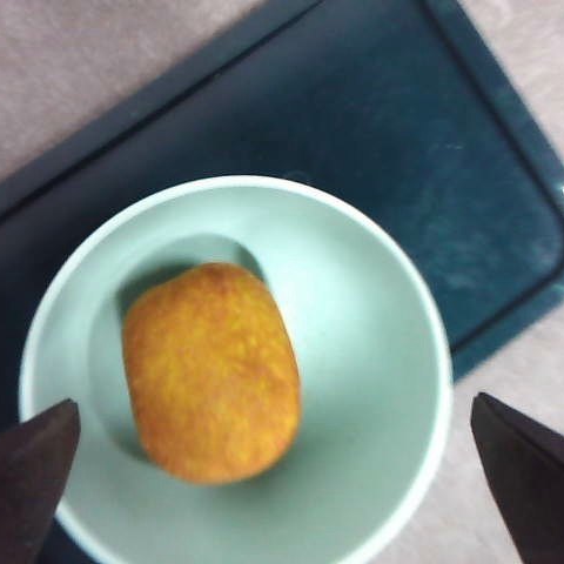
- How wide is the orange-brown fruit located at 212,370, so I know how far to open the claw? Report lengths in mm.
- 54 mm.
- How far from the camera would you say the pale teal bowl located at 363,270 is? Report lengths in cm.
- 17.8 cm.
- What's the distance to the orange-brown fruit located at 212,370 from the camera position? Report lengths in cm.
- 16.1 cm.
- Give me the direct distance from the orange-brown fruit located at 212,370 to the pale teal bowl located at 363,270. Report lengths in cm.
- 6.0 cm.
